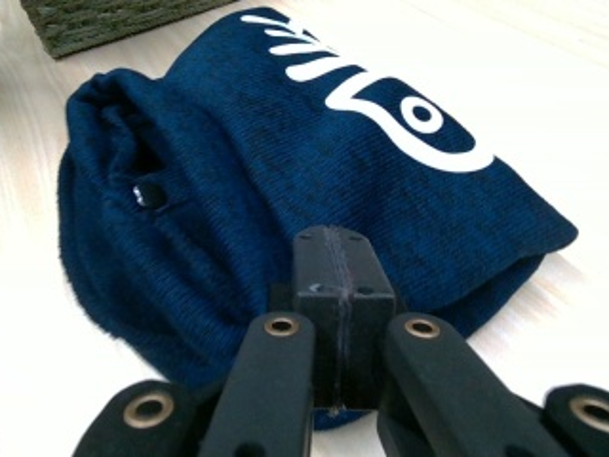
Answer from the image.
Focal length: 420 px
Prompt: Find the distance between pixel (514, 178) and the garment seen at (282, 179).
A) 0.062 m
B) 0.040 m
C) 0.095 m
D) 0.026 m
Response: C

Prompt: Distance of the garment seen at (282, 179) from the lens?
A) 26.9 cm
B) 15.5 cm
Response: B

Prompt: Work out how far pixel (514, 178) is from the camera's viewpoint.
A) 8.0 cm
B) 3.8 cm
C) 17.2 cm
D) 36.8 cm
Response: C

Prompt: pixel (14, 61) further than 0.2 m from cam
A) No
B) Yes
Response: B

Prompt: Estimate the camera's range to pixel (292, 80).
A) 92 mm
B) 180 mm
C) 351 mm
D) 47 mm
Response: B

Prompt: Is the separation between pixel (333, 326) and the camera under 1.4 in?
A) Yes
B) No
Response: B

